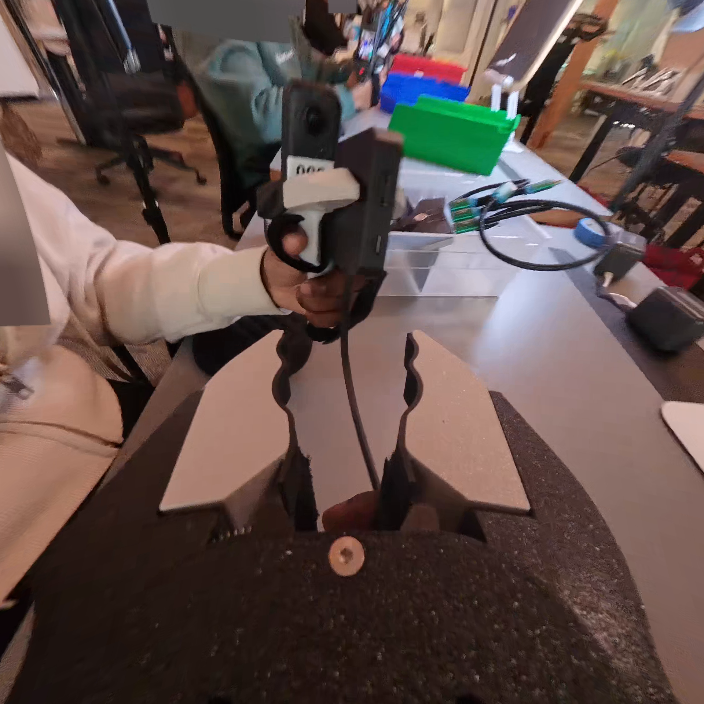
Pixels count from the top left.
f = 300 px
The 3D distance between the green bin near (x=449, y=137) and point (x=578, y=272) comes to 43.5 cm.
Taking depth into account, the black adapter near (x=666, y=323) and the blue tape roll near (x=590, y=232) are 29.4 cm apart.
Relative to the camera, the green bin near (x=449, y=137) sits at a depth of 69.4 cm.
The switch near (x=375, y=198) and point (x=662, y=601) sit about 34.6 cm from each other.
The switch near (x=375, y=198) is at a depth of 13.2 cm.
